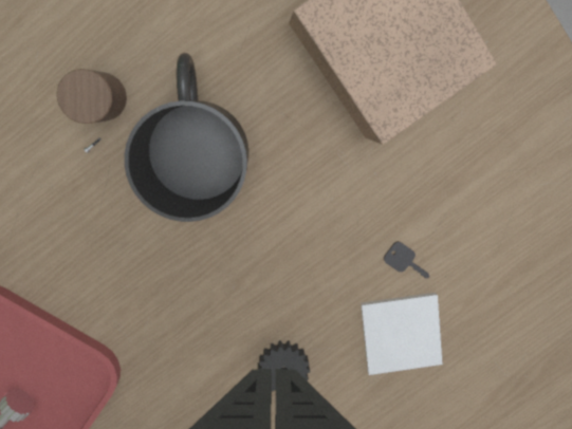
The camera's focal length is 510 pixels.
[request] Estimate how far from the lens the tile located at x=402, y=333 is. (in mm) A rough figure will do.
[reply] 492
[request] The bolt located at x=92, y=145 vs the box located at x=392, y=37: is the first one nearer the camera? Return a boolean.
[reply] False
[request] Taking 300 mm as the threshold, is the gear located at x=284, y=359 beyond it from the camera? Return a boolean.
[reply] True
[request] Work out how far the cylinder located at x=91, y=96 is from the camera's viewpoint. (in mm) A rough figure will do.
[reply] 390
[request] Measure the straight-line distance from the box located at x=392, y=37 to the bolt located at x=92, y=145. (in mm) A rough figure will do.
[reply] 266
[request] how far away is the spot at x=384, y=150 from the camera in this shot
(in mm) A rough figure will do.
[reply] 458
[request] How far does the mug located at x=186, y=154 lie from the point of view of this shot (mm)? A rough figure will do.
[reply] 446
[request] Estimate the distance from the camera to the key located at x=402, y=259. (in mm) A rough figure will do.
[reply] 479
